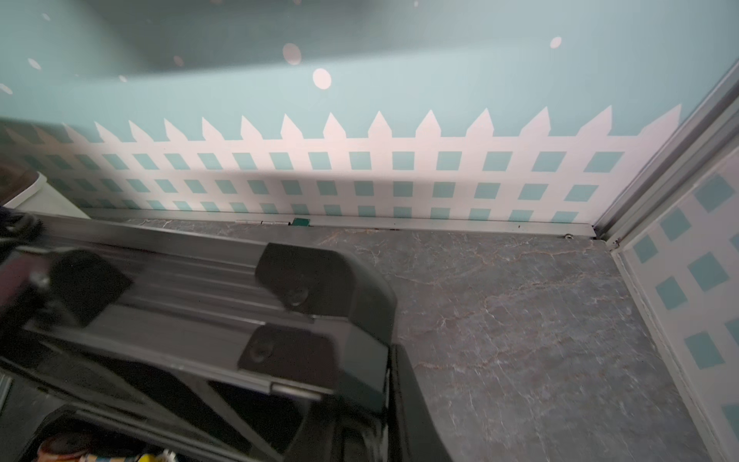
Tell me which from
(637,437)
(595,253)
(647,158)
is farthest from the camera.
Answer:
(595,253)

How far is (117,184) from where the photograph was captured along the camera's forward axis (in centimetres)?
48.5

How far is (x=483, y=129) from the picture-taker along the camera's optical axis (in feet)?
1.017

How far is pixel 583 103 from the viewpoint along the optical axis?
0.273 meters

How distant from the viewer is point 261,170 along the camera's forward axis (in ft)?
1.337

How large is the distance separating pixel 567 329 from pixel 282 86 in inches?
16.53

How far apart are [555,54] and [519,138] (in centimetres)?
8.5

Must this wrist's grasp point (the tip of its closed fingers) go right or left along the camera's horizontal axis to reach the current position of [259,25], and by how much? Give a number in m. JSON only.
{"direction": "left", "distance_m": 0.107}

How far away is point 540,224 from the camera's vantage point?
15.63 inches

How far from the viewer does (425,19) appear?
240 mm

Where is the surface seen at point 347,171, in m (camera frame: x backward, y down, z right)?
(-0.386, -0.073, -0.024)

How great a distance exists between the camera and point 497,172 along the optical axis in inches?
13.80

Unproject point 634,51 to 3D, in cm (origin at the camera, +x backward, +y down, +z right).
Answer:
(-23.5, -14.6, 24.7)

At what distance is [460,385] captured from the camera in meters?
0.273

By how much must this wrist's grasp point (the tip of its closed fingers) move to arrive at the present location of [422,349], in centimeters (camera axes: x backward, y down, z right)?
(-20.3, 8.4, 6.8)

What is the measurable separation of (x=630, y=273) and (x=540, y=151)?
8.29 inches

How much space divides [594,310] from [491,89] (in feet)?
0.872

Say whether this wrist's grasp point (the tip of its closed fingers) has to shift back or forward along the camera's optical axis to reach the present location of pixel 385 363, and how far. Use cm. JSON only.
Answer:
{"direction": "back", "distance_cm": 2.4}

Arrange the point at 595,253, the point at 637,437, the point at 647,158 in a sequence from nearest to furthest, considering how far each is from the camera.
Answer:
the point at 637,437 < the point at 647,158 < the point at 595,253

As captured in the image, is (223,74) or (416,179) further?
(416,179)

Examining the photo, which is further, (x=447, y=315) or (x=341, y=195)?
(x=341, y=195)

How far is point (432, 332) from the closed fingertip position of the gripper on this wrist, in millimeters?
238

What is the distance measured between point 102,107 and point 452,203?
0.524 m

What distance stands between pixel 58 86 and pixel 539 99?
610 mm

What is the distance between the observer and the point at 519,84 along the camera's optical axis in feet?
0.883

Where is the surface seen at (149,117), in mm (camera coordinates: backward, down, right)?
(-364, -140, -302)

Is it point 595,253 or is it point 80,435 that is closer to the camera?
point 80,435
